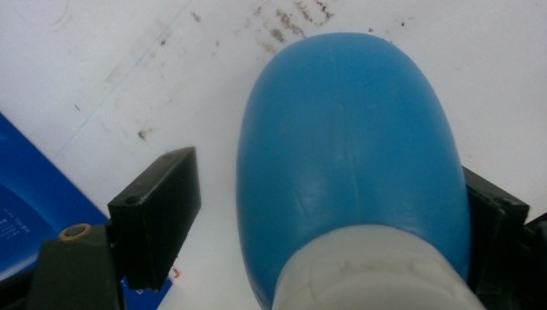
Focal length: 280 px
### What is the Euclidean distance between the point at 35,79 and the point at 21,153, in centimetres? Tell me briefly.
Around 6.1 centimetres.

### Check whether the distance from the camera to the point at 147,162 exceeds 30 centimetres. (yes/no)
no

### What's the depth to the point at 21,153, in centimetres? Tell me briefly.
It's about 22.8 centimetres away.

### Okay, how far behind the point at 62,48 does the point at 89,202 sit, in centimetres? Tell me briefly.
Approximately 3.5 centimetres.

### Find the distance between the point at 106,71 and the camera. I need it in centimetres. Tell me briefly.
Its depth is about 21.7 centimetres.

### Guess how far the point at 36,125 is from the lens. I need it in centimetres. Tell me briefly.
It's 23.6 centimetres away.

### Depth estimate for the point at 35,79, please. I need it in centimetres. Tell me briefly.
22.4 centimetres from the camera.

